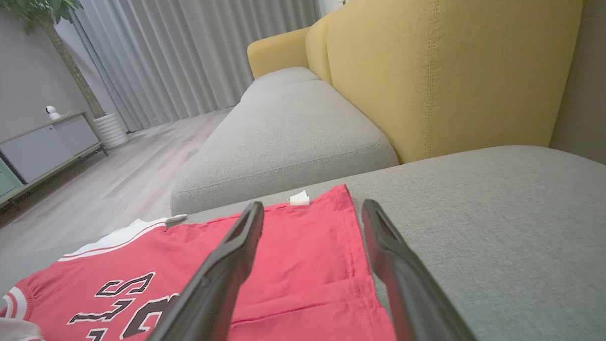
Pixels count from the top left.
Prompt: If you stretched a string from the point at (x=123, y=33) straight to the point at (x=69, y=47), how long would it be?
A. 61 cm
B. 40 cm
C. 146 cm
D. 94 cm
Response: A

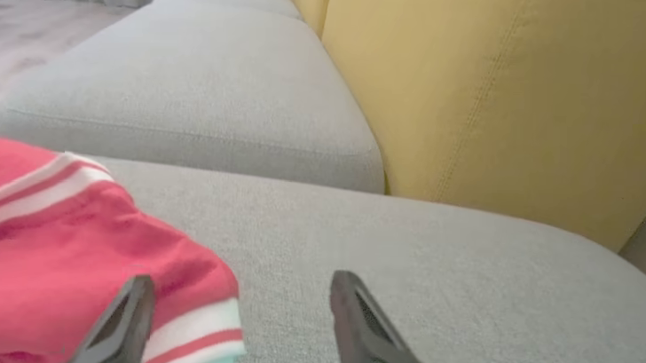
Prompt: If you stretched a string from the point at (x=287, y=311) straight to the point at (x=429, y=288), how long would it be?
A. 5 cm
B. 10 cm
Response: B

